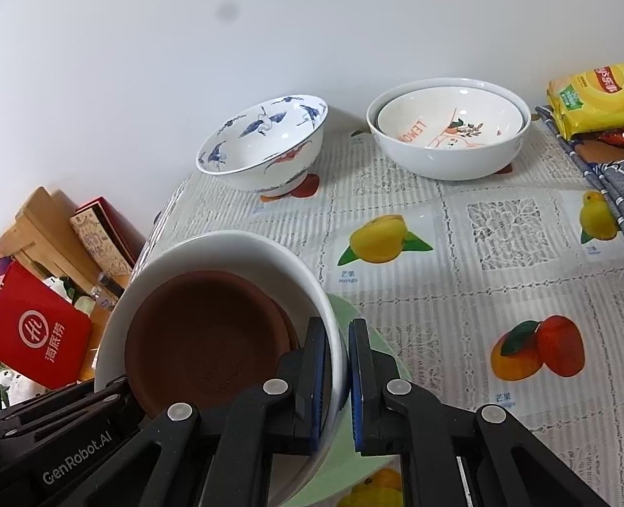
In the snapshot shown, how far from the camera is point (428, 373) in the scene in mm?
202

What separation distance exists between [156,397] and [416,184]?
0.32 metres

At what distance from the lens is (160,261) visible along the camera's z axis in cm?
13.7

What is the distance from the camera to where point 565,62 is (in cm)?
27.3

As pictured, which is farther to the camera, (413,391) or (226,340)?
(226,340)

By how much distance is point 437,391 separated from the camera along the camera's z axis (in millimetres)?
191

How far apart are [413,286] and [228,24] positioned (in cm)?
41.7

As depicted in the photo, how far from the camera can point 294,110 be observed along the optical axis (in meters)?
0.41

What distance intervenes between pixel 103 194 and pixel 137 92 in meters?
0.30

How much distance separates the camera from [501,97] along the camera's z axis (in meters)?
0.30

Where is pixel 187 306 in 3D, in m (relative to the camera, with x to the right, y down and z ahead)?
(-0.054, 0.023, 0.125)

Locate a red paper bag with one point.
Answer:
(38, 333)

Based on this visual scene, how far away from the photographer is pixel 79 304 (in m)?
0.79

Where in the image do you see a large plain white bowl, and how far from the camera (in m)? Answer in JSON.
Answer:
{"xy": [450, 153], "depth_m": 0.249}

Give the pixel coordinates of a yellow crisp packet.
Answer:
[600, 101]

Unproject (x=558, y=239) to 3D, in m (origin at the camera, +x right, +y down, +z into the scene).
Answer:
(0.233, -0.013, 0.223)

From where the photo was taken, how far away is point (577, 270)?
19.7 centimetres

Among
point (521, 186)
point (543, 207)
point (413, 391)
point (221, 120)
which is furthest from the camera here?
point (221, 120)

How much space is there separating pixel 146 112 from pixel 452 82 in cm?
50.1

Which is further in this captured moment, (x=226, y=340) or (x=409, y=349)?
(x=409, y=349)
